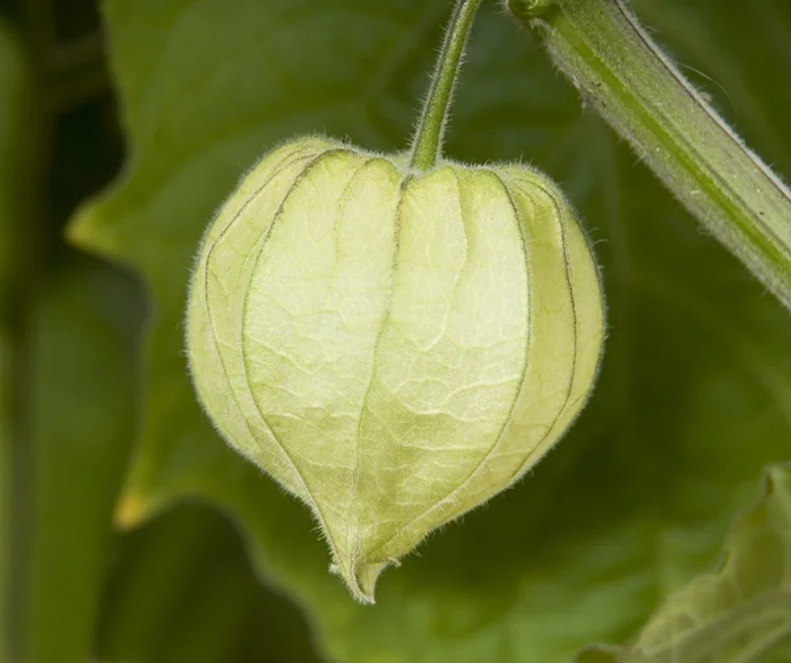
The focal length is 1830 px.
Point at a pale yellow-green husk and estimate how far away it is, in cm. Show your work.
Position in the image: (393, 339)
Edges: (191, 355), (599, 319)
Apparent size = √((599 - 191)² + (355 - 319)²) = 410 px
Physical size ≈ 3.3 cm
Distance = focal length · physical size / apparent size = 1830 · 3.3 / 410 = 14.7 cm
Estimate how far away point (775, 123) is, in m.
0.193
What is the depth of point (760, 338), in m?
0.194
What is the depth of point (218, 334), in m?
0.152
